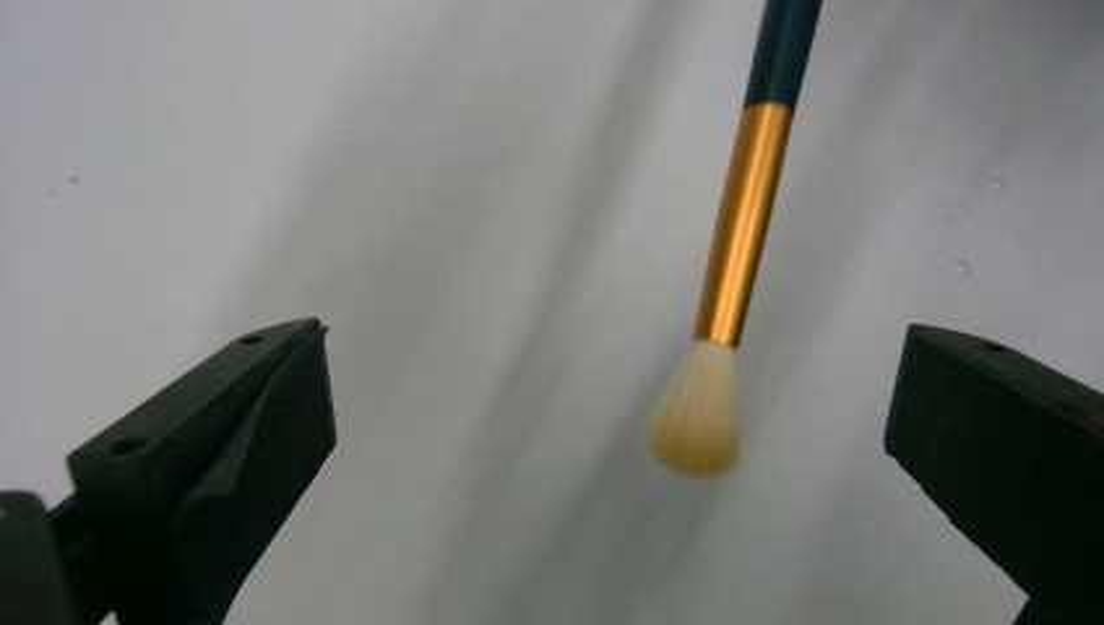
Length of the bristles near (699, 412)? 1.4 inches
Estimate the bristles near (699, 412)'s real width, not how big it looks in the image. 0.9 inches
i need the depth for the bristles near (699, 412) 5.9 inches
